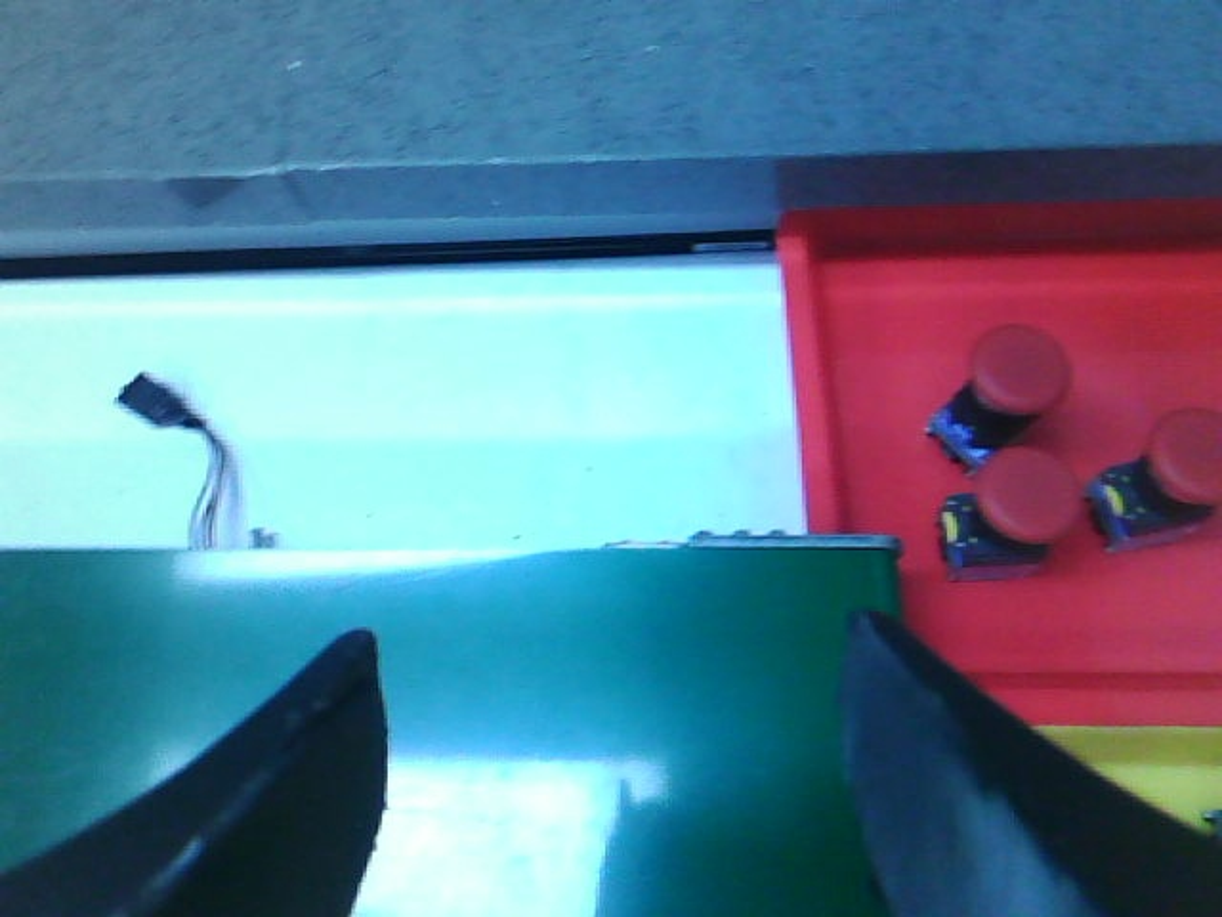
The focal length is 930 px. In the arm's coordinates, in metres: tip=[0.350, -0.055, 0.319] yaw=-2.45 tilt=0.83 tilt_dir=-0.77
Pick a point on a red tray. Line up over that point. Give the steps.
Red tray: pixel (1110, 639)
Spot straight below the gripper: (706, 829)
Error right in the picture ≈ 0.167 m
Error up in the picture ≈ 0.070 m
Picture right, in the arm's axes = (cos(yaw), sin(yaw)) = (cos(-2.45), sin(-2.45)) = (-0.770, -0.638)
Picture up, in the arm's axes = (-sin(yaw), cos(yaw)) = (0.638, -0.770)
Move = error right * picture right + error up * picture up = 0.167 * (-0.770, -0.638) + 0.070 * (0.638, -0.770) = (-0.084, -0.160) m
Goal = tip + move = (0.350, -0.055) + (-0.084, -0.160) = (0.266, -0.215) m
Length of the move = sqrt((-0.084)^2 + (-0.160)^2) = 0.181 m
Lined up already (within 0.02 m)? 0.181 >= 0.02, so no
